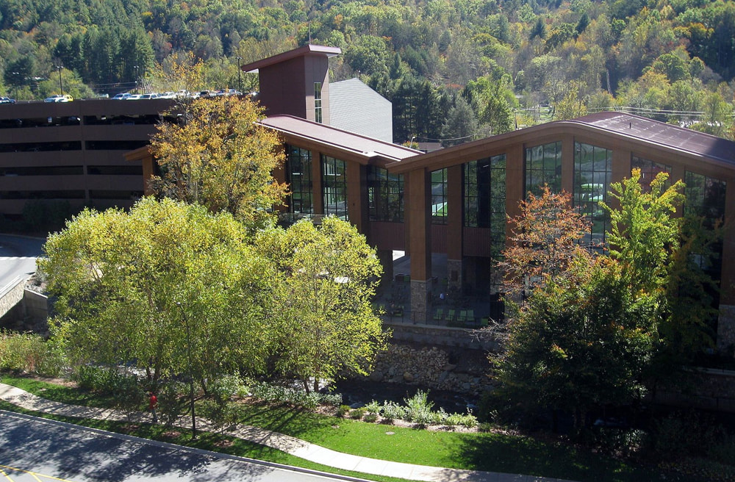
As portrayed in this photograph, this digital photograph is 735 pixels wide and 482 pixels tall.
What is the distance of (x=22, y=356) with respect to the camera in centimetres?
3431

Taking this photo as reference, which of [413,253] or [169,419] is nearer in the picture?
[169,419]

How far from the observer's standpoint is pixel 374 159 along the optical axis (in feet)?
138

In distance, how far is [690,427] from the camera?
1021 inches

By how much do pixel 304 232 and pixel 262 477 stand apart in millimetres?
11569

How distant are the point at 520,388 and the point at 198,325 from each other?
12051 mm

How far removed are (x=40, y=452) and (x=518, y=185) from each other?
83.3 ft

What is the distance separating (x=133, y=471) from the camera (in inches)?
909

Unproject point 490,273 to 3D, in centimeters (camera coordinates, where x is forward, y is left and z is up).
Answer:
(3978, -718, -191)

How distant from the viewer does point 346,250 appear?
3102 centimetres

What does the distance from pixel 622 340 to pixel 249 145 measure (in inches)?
994

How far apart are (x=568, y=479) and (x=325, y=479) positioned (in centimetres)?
796

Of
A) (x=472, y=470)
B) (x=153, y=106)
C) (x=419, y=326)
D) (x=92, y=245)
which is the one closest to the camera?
(x=472, y=470)

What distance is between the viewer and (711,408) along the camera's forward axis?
100 ft

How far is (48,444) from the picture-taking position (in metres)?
25.3

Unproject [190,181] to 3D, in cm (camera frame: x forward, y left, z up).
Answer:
(4066, 1054, 357)

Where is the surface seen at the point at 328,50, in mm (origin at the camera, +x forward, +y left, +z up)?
(56062, 3173, 15683)

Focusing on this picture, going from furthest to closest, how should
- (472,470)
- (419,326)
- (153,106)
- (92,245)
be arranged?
(153,106) > (419,326) > (92,245) > (472,470)

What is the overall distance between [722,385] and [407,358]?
15453mm

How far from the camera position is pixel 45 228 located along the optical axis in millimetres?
64688

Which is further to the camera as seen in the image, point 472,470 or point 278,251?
point 278,251

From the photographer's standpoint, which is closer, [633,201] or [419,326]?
[633,201]

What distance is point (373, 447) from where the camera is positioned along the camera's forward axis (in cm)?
2498
